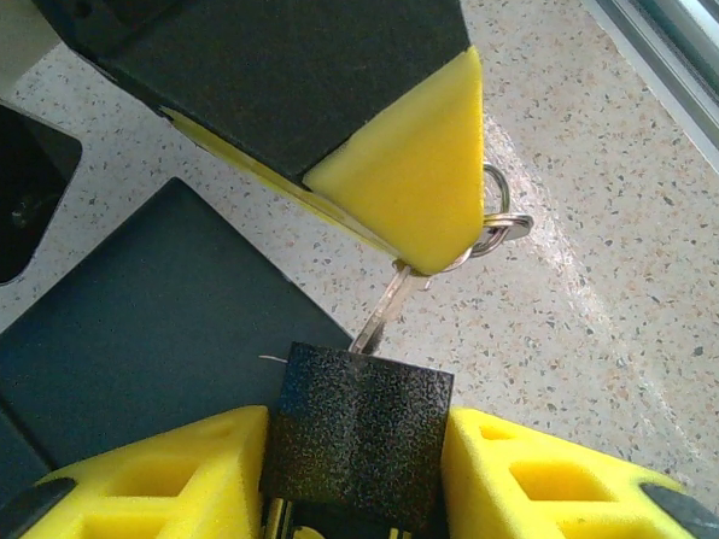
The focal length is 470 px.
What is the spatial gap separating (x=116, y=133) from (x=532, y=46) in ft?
0.77

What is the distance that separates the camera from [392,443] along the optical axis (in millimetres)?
83

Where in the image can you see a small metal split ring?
[502,224]

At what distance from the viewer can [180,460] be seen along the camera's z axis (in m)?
0.07

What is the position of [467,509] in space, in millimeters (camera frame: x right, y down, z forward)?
(17, 39, 76)

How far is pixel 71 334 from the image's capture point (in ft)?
0.34

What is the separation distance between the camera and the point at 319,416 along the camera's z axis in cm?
8.5

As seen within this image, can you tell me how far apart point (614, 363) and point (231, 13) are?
218 mm

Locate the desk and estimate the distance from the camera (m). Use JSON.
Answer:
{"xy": [614, 288], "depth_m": 0.226}

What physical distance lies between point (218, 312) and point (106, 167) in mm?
192

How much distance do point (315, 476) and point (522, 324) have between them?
16.5 cm

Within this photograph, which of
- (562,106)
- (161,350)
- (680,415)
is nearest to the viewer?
(161,350)

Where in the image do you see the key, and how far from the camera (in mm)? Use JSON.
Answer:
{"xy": [384, 316], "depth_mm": 96}

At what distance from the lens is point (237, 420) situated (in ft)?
0.27

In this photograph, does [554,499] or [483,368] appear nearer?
[554,499]

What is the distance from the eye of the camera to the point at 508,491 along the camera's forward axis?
62mm

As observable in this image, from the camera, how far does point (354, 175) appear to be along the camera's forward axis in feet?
0.24

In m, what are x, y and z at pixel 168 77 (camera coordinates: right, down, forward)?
(-0.029, -0.029, 0.068)

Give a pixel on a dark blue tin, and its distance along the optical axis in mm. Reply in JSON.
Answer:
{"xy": [133, 338], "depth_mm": 103}

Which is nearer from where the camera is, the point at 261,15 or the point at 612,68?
the point at 261,15

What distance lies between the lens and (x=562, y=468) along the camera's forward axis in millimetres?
70
